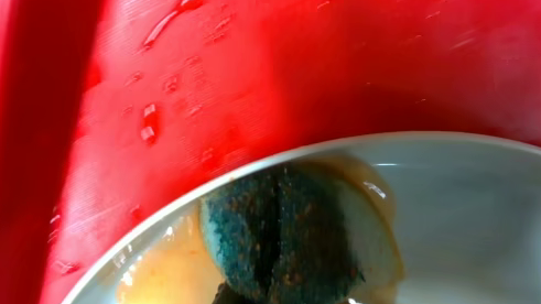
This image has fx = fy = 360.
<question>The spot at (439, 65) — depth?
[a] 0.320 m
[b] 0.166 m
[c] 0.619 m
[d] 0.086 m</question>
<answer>[d] 0.086 m</answer>
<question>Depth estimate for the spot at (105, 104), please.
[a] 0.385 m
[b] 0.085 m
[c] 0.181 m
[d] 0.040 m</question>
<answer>[b] 0.085 m</answer>
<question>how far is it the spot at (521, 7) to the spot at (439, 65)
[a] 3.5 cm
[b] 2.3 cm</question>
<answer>[b] 2.3 cm</answer>
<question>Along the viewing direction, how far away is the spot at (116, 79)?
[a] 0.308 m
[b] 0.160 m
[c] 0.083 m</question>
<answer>[c] 0.083 m</answer>
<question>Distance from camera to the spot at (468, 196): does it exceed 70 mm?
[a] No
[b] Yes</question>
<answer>[b] Yes</answer>
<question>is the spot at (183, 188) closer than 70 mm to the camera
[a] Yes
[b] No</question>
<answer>[b] No</answer>
